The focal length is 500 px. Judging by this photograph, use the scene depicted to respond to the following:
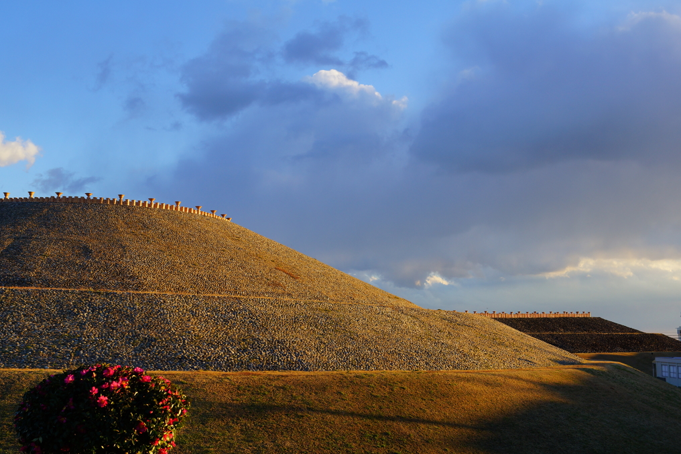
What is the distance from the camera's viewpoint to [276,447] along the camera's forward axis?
17447 millimetres

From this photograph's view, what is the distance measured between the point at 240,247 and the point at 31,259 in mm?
15651

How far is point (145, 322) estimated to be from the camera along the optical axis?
1069 inches

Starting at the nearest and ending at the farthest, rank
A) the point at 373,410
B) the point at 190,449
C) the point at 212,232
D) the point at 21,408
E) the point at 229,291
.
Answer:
the point at 21,408, the point at 190,449, the point at 373,410, the point at 229,291, the point at 212,232

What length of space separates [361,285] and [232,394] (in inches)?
995

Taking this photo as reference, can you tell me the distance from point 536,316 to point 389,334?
1941 inches

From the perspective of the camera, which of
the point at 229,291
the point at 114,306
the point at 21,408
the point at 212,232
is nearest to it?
the point at 21,408

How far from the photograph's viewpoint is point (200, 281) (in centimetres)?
3418

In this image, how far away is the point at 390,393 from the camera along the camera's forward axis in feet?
75.3

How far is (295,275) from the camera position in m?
40.4

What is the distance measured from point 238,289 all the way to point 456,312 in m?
19.7

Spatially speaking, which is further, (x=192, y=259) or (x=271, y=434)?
(x=192, y=259)

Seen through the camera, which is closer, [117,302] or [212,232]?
[117,302]

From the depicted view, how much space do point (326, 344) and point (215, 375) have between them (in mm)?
7581

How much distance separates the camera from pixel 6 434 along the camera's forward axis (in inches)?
671

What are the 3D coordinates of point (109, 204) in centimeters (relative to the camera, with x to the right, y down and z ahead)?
(-2095, -200, 4538)

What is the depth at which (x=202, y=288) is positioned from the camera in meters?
33.3

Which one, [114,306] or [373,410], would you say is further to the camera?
[114,306]

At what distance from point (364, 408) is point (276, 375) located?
4.51m

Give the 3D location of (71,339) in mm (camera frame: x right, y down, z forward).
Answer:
(-13175, 5517, 24480)

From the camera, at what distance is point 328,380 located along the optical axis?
921 inches

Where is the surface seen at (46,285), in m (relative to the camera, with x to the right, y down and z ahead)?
(-17.95, 3.57, 30.54)

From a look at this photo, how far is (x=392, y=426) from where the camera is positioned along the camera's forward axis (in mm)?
20071
